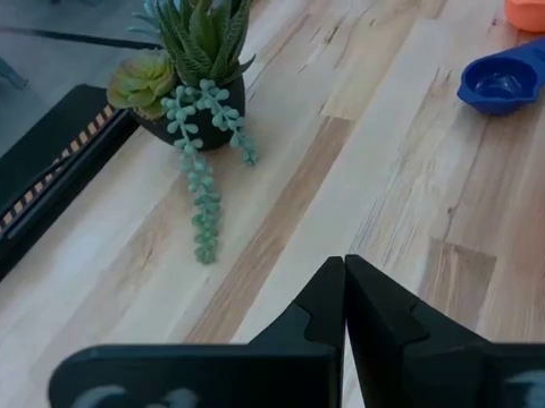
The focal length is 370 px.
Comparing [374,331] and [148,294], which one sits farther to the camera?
[148,294]

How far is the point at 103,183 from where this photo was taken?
372 millimetres

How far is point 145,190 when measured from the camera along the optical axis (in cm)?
34.7

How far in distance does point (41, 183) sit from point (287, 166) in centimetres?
25.3

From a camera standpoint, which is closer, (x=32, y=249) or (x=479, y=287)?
(x=479, y=287)

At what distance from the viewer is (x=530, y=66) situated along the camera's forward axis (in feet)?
0.83

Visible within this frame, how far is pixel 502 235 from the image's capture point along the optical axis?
0.712 ft

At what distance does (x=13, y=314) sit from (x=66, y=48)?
3.06 meters

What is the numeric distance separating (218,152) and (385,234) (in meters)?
0.17

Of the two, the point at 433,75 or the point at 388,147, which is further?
the point at 433,75

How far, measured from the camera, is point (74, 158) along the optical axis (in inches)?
15.14

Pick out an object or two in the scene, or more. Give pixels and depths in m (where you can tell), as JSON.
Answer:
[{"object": "orange cup", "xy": [542, 11]}, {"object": "small dark blue cup", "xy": [509, 78], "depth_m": 0.264}, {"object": "trailing succulent", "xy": [196, 68], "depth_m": 0.282}]

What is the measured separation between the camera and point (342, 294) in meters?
0.08

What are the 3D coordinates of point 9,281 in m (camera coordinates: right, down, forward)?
(-0.226, 0.067, 0.338)

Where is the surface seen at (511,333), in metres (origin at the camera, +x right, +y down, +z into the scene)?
(0.130, 0.071, 0.187)

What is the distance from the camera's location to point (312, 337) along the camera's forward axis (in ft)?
0.20

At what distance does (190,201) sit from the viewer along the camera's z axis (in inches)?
12.67

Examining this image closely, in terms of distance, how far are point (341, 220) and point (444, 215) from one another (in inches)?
2.78
